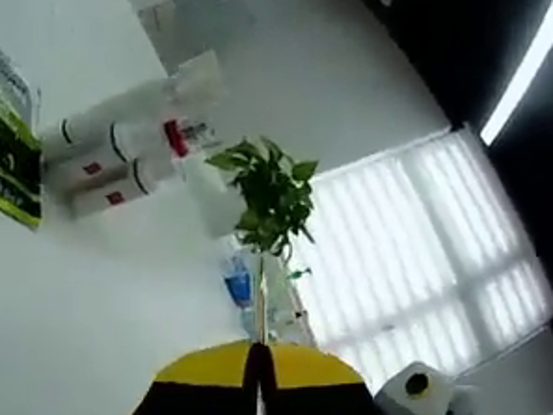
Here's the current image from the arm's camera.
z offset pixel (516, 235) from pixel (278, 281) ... 1.07 meters
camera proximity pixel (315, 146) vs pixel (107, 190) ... pixel (107, 190)
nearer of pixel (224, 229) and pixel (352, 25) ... pixel (224, 229)
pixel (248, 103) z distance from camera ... 2.94 meters
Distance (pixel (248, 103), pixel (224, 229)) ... 1.89 meters
